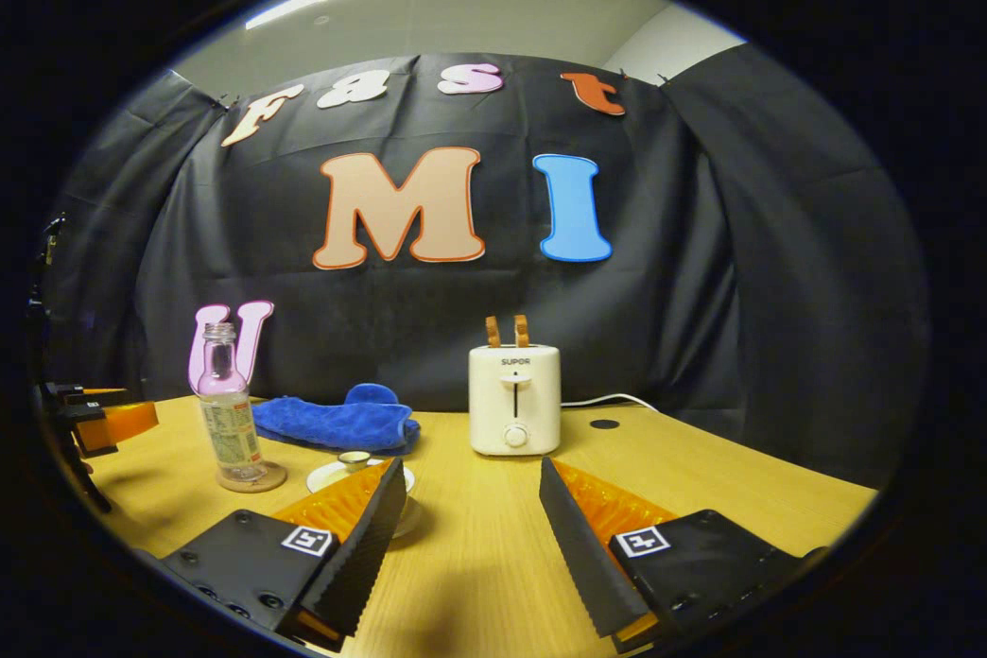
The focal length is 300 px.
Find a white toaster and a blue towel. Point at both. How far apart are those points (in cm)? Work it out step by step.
White toaster: pixel (511, 371), depth ~ 40.9 cm
Blue towel: pixel (369, 425), depth ~ 43.1 cm
Difference in the image plane ~ 24.0 cm
Depth difference = 43.1 - 40.9 = 2.2 cm
Total distance = sqrt(difference in the image plane**2 + depth difference**2) = sqrt(24.0**2 + 2.2**2) = 24.1 cm
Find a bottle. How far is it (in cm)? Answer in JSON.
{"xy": [221, 383], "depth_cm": 24.4}
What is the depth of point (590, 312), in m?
0.653
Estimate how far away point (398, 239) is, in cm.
64.9
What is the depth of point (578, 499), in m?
0.100
